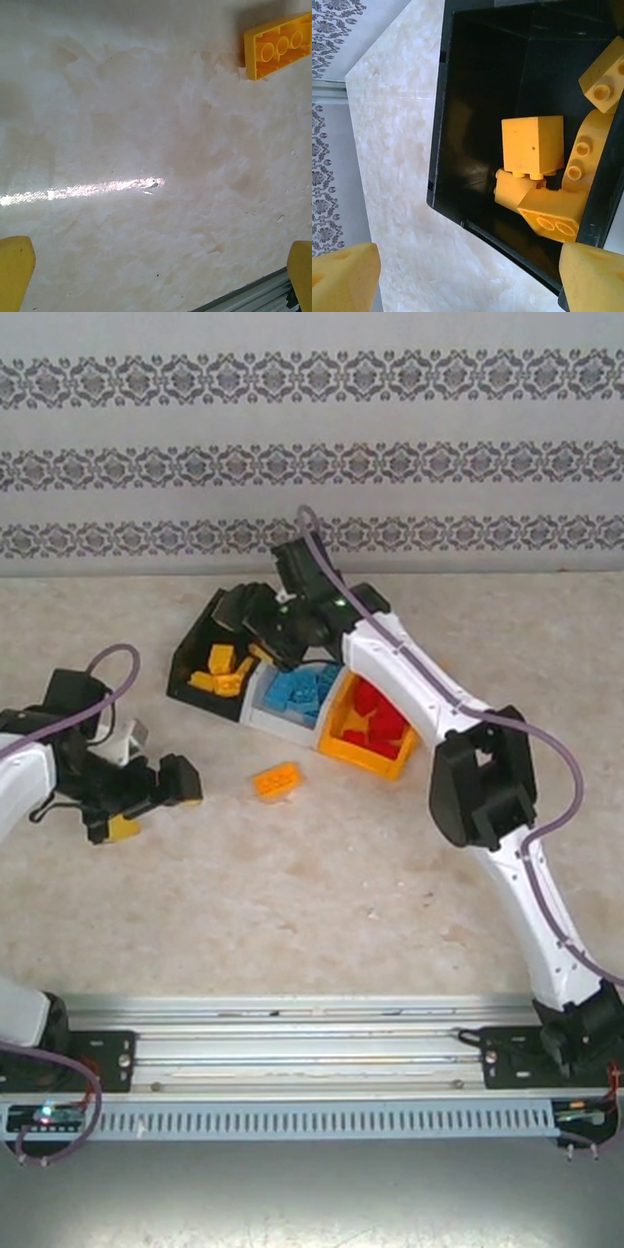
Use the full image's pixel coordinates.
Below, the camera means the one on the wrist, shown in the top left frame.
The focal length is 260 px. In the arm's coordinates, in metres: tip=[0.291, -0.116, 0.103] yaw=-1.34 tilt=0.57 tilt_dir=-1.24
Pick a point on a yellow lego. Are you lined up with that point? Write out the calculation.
Yellow lego: pixel (279, 43)
Spot straight below the gripper: (85, 164)
Offset right in the picture ≈ 0.145 m
Offset up in the picture ≈ 0.073 m
Picture right, in the arm's axes = (cos(yaw), sin(yaw)) = (cos(-1.34), sin(-1.34)) = (0.229, -0.973)
Picture up, in the arm's axes = (-sin(yaw), cos(yaw)) = (0.973, 0.229)
Move = offset right × picture right + offset up × picture up = 0.145 × (0.229, -0.973) + 0.073 × (0.973, 0.229) = (0.104, -0.124) m
Goal = tip + move = (0.291, -0.116) + (0.104, -0.124) = (0.395, -0.240) m
Distance to move = √(0.104² + (-0.124)²) = 0.162 m
Lined up (within 0.02 m)? 0.162 ≥ 0.02, so no
